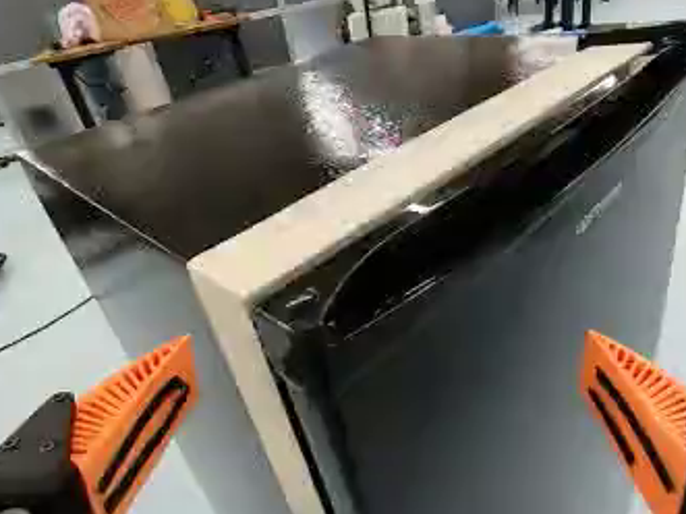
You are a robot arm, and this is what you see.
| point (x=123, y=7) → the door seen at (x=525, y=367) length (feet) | 8.6 |
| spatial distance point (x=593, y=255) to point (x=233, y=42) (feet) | 9.3 |
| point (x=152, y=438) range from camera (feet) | 0.5 |
